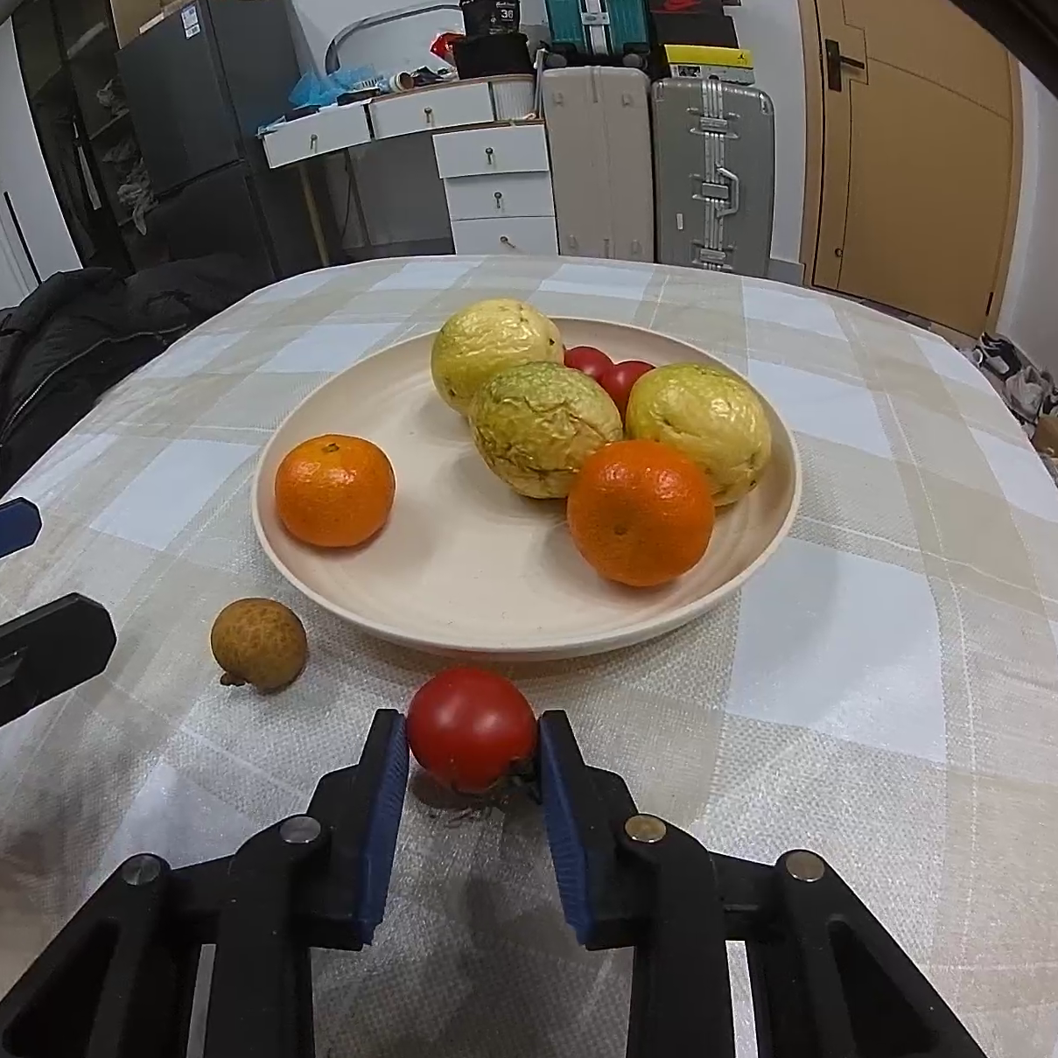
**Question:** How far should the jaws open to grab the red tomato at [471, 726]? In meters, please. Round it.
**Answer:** 0.03 meters

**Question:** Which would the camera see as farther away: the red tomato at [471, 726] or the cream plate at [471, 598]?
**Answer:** the cream plate

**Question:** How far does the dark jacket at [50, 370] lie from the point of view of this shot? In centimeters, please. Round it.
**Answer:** 53 centimeters

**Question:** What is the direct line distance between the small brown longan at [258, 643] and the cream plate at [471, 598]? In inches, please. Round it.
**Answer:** 3 inches

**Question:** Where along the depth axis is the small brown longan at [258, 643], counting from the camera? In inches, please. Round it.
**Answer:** 6 inches

